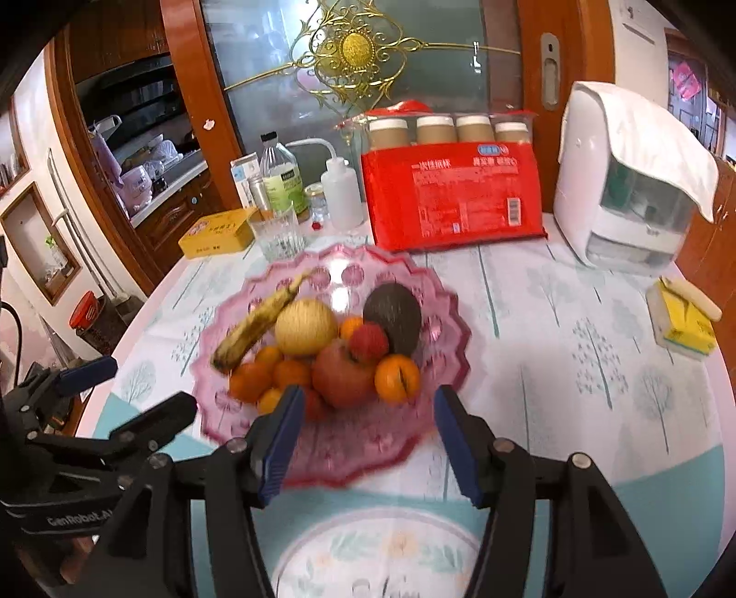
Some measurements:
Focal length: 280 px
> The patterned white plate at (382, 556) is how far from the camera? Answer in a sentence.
Along the camera's viewing axis, the patterned white plate at (382, 556) is 6.9 in out.
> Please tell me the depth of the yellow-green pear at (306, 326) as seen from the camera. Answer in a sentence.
The range from the camera to the yellow-green pear at (306, 326) is 10.6 in.
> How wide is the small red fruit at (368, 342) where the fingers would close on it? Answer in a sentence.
The breadth of the small red fruit at (368, 342) is about 1.4 in.
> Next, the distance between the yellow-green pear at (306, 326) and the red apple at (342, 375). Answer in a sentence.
The Euclidean distance from the yellow-green pear at (306, 326) to the red apple at (342, 375) measures 2.5 in.
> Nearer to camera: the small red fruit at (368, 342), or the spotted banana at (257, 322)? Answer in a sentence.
For the small red fruit at (368, 342) versus the spotted banana at (257, 322), closer to the camera is the small red fruit.
